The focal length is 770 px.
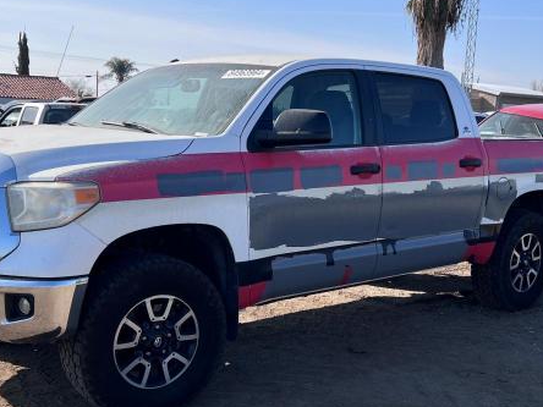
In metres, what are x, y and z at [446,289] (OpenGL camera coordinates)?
(1.75, -0.86, -7.79)

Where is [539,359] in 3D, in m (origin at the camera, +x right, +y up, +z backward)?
(1.93, -1.13, -5.62)

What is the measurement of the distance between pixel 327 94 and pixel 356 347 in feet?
6.21

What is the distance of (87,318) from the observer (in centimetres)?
389

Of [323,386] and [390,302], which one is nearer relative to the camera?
[323,386]

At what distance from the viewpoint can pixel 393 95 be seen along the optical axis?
18.5 feet

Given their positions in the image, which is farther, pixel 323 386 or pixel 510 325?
pixel 510 325

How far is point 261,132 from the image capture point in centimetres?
455

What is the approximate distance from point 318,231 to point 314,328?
5.04 ft

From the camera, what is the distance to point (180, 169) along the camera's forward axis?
4200 millimetres

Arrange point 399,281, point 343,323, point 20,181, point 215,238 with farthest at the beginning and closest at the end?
point 399,281 → point 343,323 → point 215,238 → point 20,181

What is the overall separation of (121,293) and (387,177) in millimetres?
2146

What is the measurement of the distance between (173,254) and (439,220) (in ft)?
7.31

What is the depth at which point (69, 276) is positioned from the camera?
3.76 metres

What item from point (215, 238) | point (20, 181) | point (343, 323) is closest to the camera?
point (20, 181)

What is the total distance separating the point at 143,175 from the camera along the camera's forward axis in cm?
405

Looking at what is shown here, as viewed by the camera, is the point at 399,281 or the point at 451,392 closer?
the point at 451,392

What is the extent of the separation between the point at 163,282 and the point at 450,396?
197 centimetres

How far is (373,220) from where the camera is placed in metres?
5.24

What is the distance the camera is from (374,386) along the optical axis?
16.1ft

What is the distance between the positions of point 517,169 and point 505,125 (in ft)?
18.8

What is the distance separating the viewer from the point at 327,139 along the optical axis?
4.62 metres

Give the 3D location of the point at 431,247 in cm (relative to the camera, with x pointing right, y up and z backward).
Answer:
(117, -32, -572)
